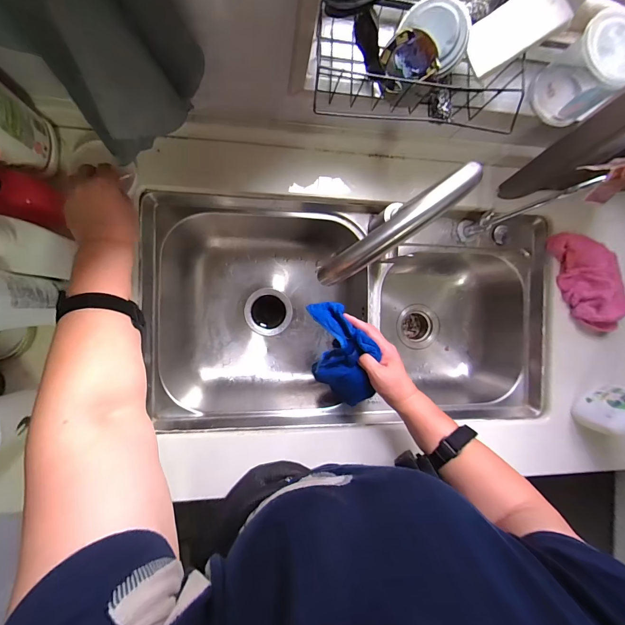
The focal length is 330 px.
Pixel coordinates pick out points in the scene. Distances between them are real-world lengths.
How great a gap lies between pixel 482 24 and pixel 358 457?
60.3 centimetres

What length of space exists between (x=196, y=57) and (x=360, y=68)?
0.201 meters

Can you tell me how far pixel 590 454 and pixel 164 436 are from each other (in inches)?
30.58

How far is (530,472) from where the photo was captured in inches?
27.36

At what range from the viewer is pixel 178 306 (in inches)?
26.05

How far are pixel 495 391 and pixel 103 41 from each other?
746 mm

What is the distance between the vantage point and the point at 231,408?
0.716 meters

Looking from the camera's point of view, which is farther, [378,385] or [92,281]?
[378,385]

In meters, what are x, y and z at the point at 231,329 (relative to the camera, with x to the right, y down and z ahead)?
(-0.187, 0.041, 0.751)

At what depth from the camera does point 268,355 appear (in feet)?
2.483

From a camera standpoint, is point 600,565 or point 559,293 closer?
point 600,565

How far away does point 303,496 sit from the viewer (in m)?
0.279

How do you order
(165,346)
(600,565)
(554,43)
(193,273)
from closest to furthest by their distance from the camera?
(600,565) < (554,43) < (165,346) < (193,273)

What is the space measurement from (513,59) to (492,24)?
4.7cm

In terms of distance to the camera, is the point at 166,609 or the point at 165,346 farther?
the point at 165,346

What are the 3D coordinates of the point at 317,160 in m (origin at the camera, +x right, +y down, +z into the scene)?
(0.008, -0.268, 0.577)

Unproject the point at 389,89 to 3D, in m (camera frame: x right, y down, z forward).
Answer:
(0.099, -0.287, 0.423)

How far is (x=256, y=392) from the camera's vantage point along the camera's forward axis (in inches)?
29.06

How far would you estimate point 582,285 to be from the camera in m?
0.601

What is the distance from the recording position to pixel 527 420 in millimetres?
642

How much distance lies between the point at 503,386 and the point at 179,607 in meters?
0.635

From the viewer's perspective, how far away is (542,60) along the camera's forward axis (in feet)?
1.425

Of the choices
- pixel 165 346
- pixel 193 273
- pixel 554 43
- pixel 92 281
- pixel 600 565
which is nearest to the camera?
pixel 600 565
